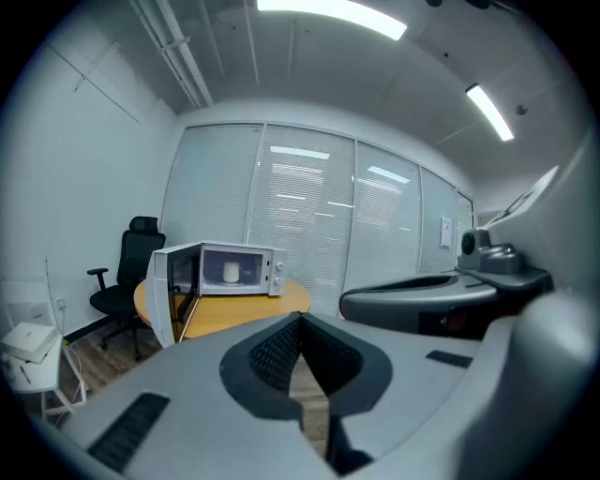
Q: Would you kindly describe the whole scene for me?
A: This is a wide, fisheye view of an office-like room with white walls and glass partitions with blinds. An open microwave with a white container inside sits on a wooden-topped table, with a black office chair to its left. Grey and black robot or gripper parts fill much of the foreground and the right side.
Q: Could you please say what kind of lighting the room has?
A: Bright, white ceiling strip lights.
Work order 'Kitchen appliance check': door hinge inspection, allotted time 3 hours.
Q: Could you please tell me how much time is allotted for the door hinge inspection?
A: The allotted time is 3 hours.
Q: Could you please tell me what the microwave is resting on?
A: A wooden-topped table.
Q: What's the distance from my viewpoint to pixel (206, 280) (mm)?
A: As far as I can tell, pixel (206, 280) is 654 mm from the camera.
